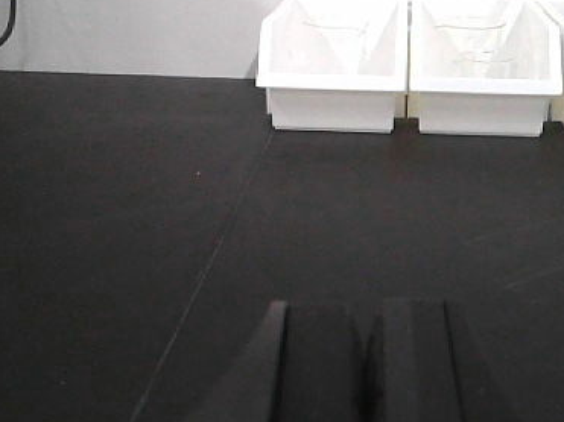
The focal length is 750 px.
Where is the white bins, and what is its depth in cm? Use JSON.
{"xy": [482, 66], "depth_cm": 90.6}
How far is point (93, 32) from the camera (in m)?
0.967
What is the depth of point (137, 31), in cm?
96.5
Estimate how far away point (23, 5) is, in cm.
95.5
